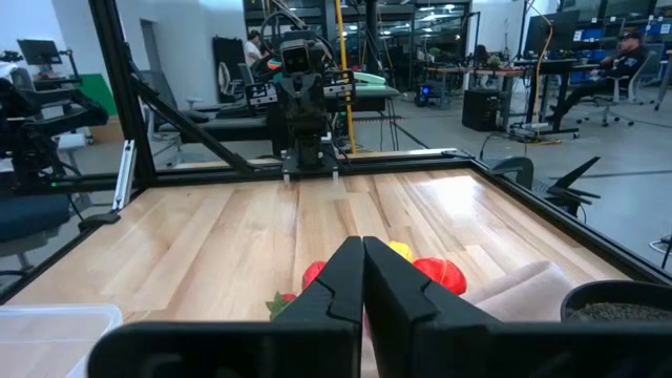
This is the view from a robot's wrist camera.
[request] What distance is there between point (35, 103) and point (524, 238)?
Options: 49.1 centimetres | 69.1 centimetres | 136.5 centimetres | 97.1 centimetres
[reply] 97.1 centimetres
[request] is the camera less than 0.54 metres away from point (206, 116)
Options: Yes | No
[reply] No
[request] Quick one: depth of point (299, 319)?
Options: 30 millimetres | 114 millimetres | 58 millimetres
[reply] 58 millimetres
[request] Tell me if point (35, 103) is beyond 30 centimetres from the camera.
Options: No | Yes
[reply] Yes
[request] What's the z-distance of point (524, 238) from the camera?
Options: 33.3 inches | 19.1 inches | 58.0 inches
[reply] 19.1 inches
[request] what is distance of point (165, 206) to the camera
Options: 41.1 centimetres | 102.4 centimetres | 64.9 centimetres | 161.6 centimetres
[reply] 64.9 centimetres
